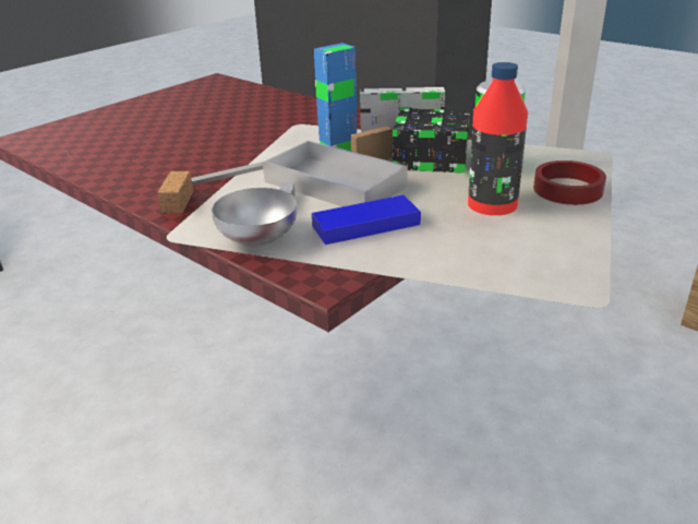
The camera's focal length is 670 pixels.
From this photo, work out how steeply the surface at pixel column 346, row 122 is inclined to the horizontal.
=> 90°
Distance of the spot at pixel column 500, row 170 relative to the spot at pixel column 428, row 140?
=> 0.162 meters
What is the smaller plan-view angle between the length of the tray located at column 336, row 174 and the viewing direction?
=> 52°
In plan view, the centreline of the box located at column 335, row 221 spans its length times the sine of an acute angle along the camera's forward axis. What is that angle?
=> 20°
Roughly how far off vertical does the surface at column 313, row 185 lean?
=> 0°
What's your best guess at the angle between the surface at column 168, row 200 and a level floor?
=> 90°
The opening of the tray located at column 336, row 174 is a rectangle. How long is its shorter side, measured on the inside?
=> 0.091 meters
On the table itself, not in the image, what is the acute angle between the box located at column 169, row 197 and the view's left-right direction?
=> 89°
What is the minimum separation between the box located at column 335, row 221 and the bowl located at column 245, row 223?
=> 0.022 meters
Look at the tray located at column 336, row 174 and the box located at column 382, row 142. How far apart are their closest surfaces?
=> 0.017 meters
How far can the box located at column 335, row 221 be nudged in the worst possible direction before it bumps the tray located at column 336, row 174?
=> 0.005 meters
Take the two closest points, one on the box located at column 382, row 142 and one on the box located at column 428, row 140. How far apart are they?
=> 0.007 meters
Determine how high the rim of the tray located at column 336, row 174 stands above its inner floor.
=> 0.027 meters
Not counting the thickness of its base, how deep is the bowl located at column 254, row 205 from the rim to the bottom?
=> 0.041 meters
